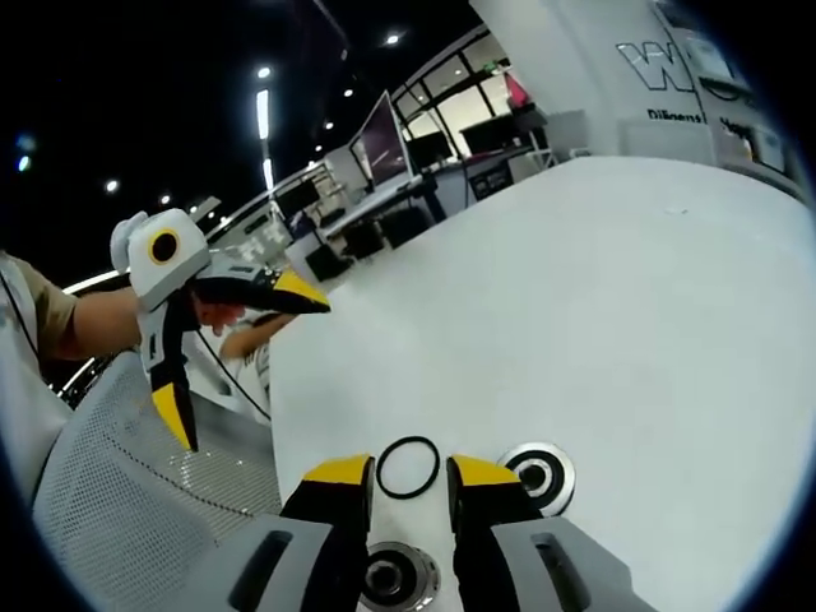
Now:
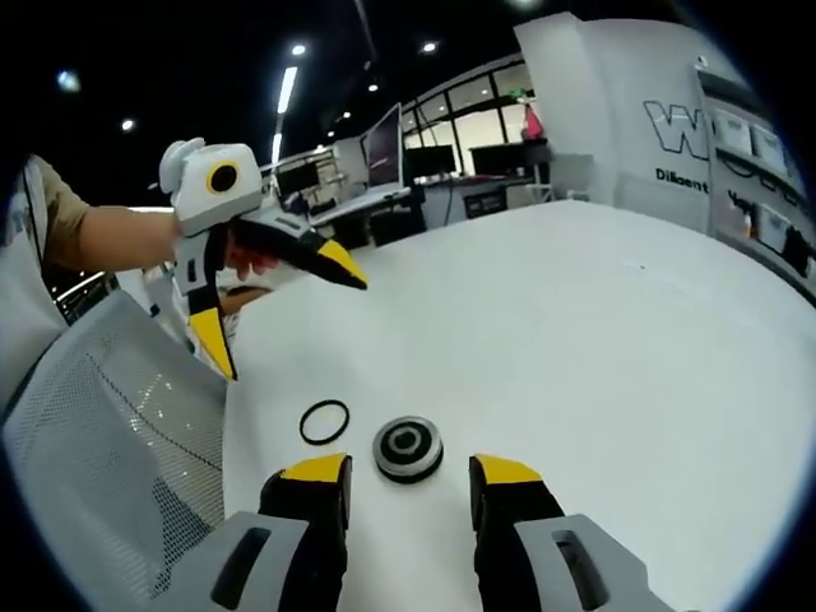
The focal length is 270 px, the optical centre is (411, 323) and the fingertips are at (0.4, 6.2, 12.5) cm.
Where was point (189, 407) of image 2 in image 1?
[237, 470]
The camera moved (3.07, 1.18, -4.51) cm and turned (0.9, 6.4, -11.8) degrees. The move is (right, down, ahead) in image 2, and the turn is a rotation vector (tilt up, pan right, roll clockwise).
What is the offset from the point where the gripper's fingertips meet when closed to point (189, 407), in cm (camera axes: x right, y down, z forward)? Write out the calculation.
In image 1: (237, 470)
Lens distortion: too large to triangulate
Estimated depth ≈ 21.0 cm
Right of the camera ≈ -24.2 cm
Down from the camera ≈ 9.2 cm
From the fingertips = (right, down, depth) - fingertips = (-24.2, 9.2, 21.0) - (0.4, 6.2, 12.5) = (-24.6, 3.0, 8.5) cm
Between the fingers? no
